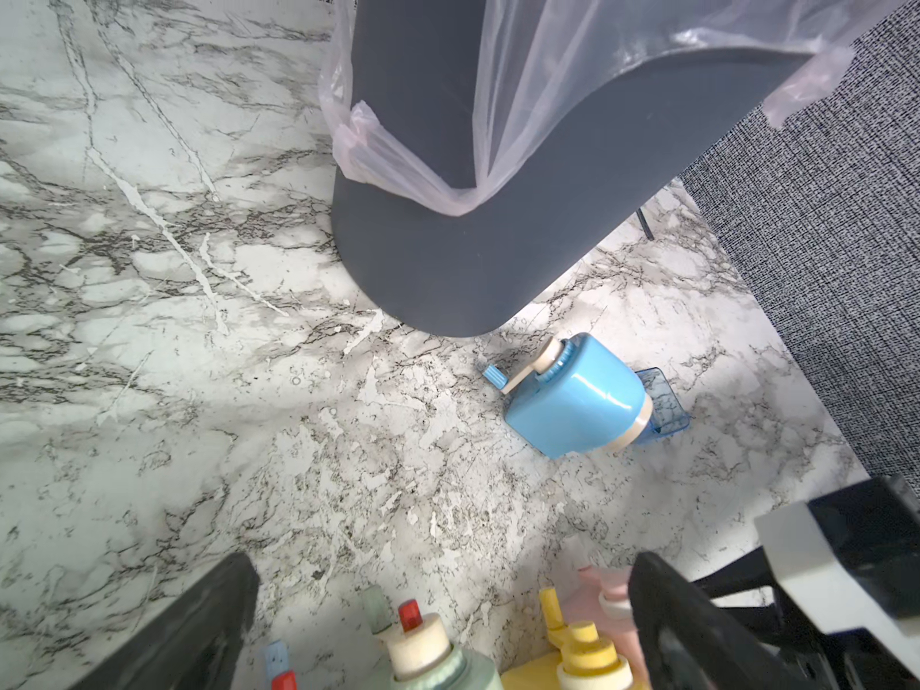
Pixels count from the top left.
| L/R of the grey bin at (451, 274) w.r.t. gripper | Right |
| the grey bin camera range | 24.4 cm |
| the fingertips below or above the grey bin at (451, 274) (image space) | Below |
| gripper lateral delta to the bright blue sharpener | Right 9.3 cm |
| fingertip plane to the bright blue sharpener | 14.4 cm |
